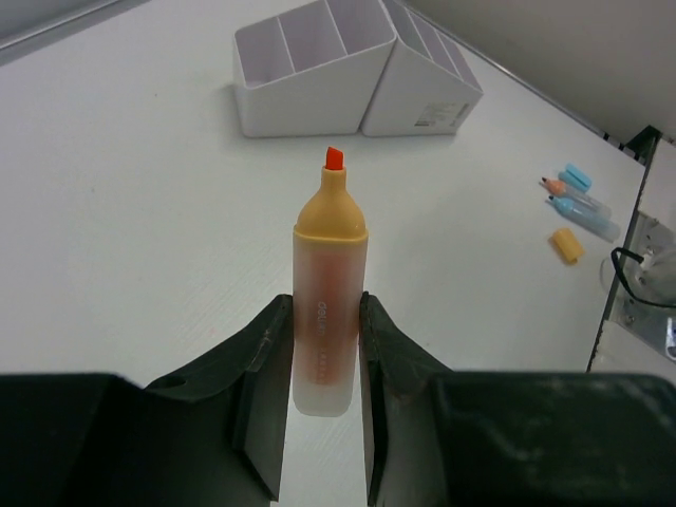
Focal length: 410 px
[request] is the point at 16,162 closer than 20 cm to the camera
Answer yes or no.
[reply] no
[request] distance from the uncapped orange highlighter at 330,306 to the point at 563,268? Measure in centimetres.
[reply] about 45.0 cm
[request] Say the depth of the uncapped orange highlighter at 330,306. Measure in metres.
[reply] about 0.135 m
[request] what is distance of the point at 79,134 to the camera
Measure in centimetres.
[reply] about 41.8 cm
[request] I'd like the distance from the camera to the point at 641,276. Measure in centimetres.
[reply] about 49.8 cm
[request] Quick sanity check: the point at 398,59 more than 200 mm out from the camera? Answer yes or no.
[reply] yes
